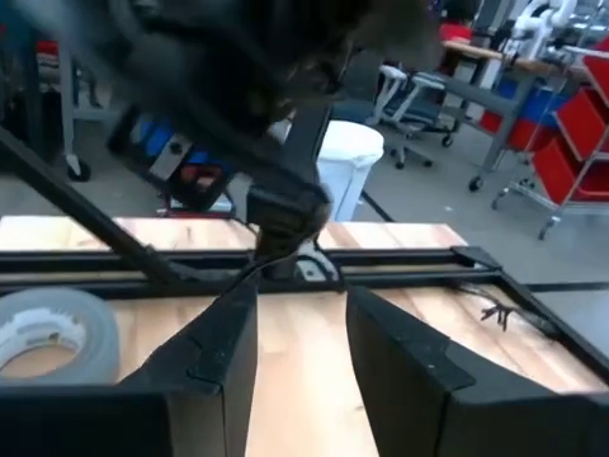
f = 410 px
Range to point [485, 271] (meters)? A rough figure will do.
0.66 m
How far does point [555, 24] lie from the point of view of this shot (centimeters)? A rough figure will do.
286 cm
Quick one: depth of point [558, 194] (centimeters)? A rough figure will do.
285 cm
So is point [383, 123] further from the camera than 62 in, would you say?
yes
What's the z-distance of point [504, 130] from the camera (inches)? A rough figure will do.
128 in
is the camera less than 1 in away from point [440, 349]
no
